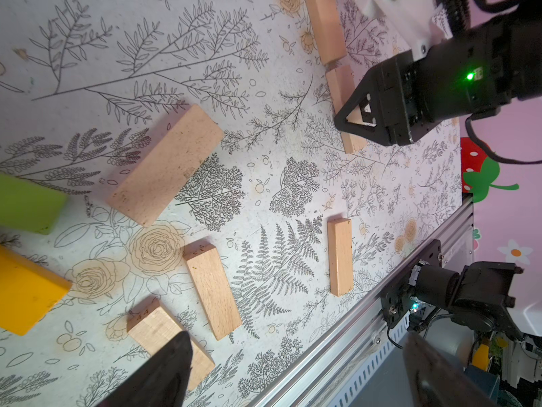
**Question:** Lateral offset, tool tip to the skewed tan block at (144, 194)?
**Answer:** For the skewed tan block at (144, 194): 4.2 in to the left.

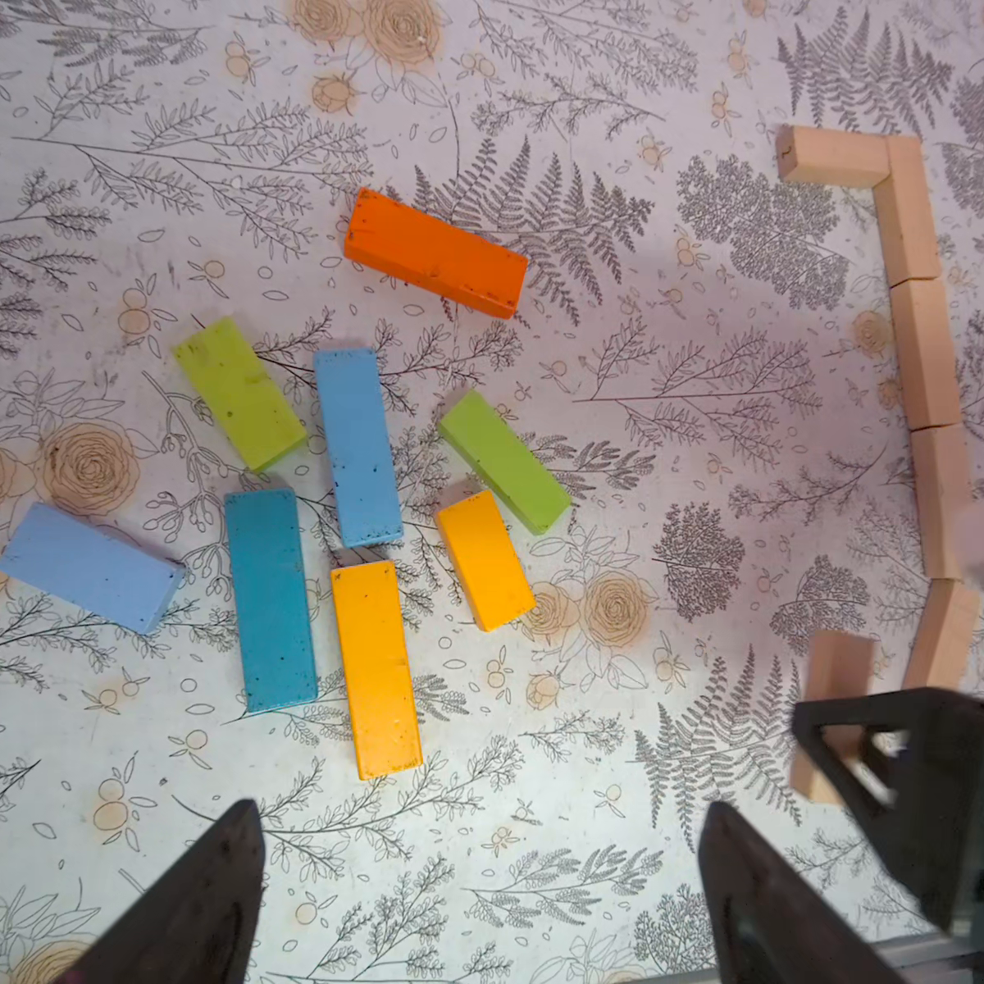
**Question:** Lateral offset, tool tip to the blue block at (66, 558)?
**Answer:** For the blue block at (66, 558): 6.6 in to the left.

